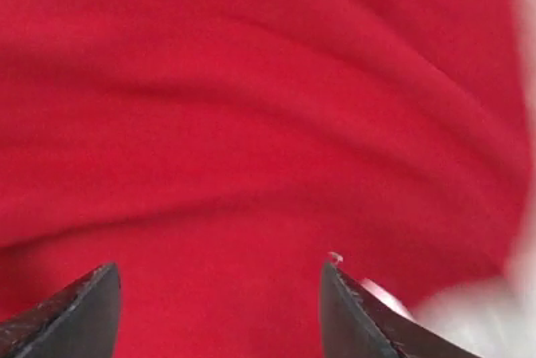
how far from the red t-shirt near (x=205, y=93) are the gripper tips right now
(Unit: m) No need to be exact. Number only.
0.15
